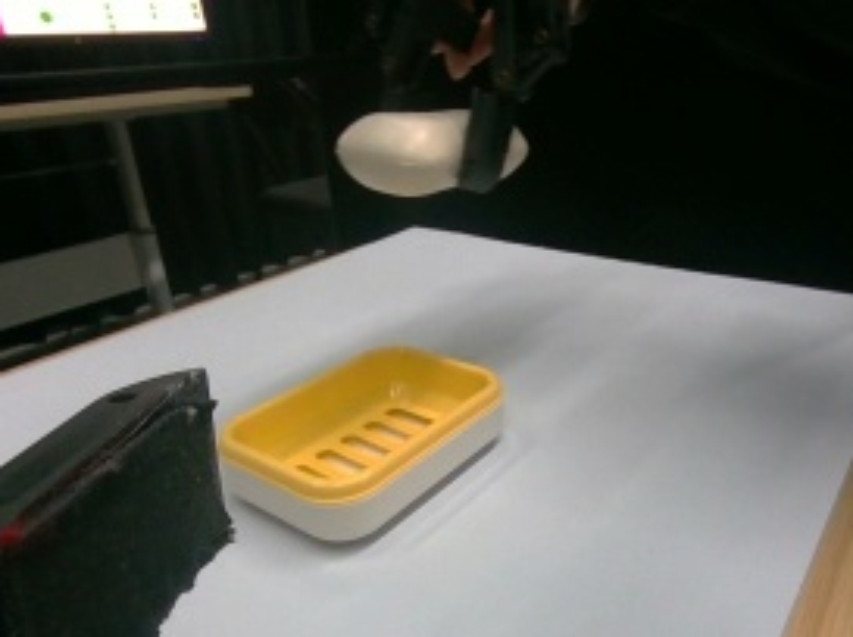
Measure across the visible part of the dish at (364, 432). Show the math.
True size ≈ 13.8 cm
Edges: (247, 504), (494, 377)
Size in pixels = √((494 - 247)² + (504 - 377)²) = 278 px
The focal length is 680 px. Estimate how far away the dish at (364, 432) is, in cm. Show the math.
Depth = focal length · true size / size in pixels = 680 · 13.8 / 278 = 33.8 cm
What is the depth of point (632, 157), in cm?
92.1
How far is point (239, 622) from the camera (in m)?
0.26
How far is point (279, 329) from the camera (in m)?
0.54
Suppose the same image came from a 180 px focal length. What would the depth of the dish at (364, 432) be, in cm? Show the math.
Depth = focal length · true size / size in pixels = 180 · 13.8 / 278 = 8.9 cm
